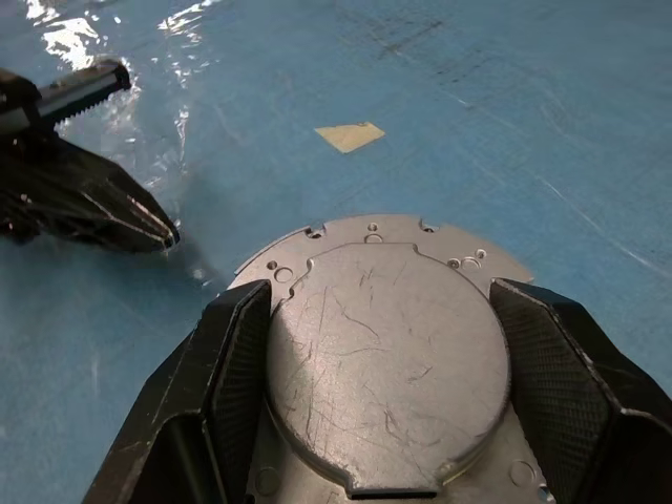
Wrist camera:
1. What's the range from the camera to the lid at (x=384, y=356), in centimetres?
around 8.7 cm
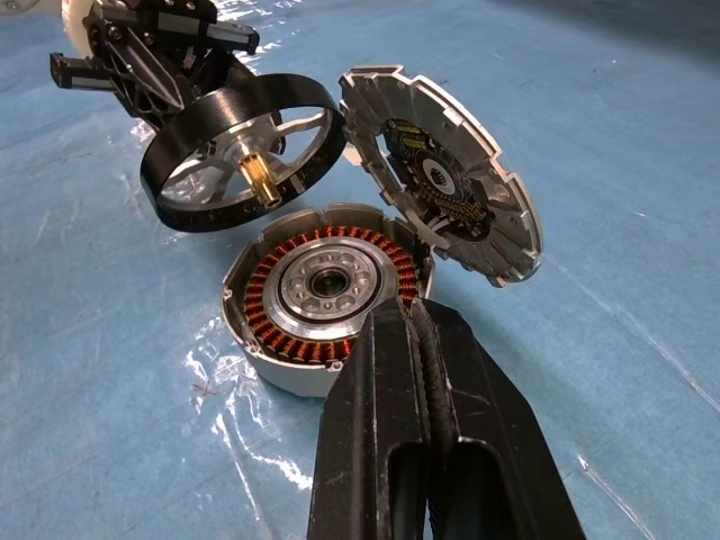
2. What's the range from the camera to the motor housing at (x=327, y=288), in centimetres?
around 19.9 cm
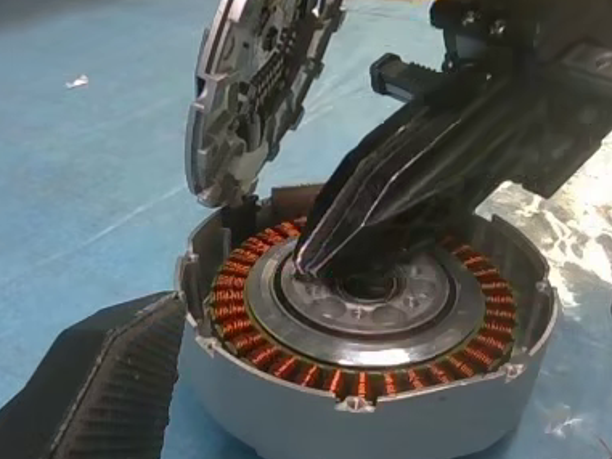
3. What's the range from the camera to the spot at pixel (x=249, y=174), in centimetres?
around 17.1 cm
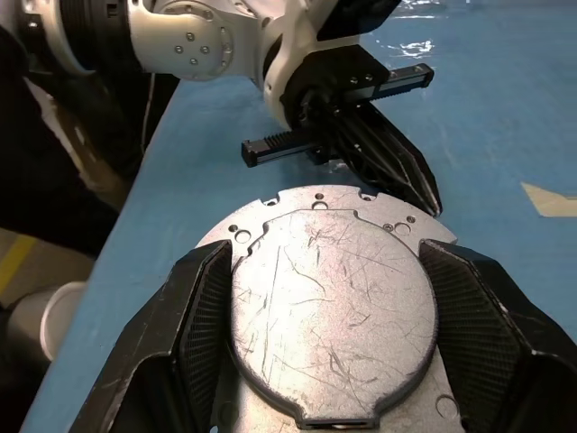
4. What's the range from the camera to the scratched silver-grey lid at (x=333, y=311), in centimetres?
around 8.2 cm
